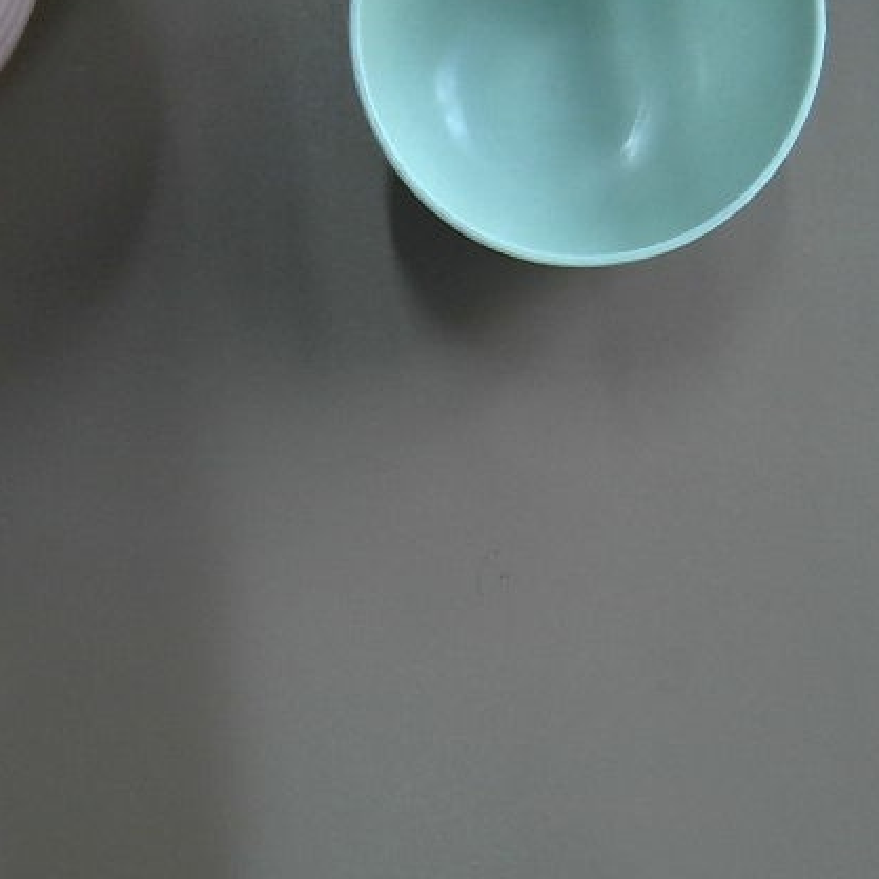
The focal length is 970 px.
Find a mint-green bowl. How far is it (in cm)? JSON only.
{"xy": [581, 125], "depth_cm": 32.9}
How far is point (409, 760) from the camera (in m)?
0.35
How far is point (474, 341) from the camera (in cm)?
33.9
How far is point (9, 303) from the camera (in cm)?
33.5
